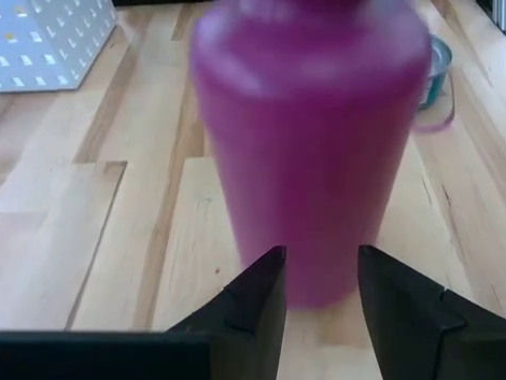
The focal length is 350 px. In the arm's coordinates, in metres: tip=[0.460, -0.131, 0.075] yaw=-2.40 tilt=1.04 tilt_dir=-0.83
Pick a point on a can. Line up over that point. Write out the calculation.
Can: pixel (441, 59)
Where the gripper would land: (315, 345)
Offset right in the image ≈ 0.112 m
Offset up in the image ≈ 0.213 m
Image right, in the arm's axes = (cos(yaw), sin(yaw)) = (cos(-2.40), sin(-2.40)) = (-0.737, -0.675)
Image up, in the arm's axes = (-sin(yaw), cos(yaw)) = (0.675, -0.737)
Move = offset right × image right + offset up × image up = 0.112 × (-0.737, -0.675) + 0.213 × (0.675, -0.737) = (0.061, -0.233) m
Target = tip + move = (0.460, -0.131) + (0.061, -0.233) = (0.521, -0.364) m
Length of the move = √(0.061² + (-0.233)²) = 0.241 m
Lined up before moving (within 0.02 m)? 0.241 ≥ 0.02, so no
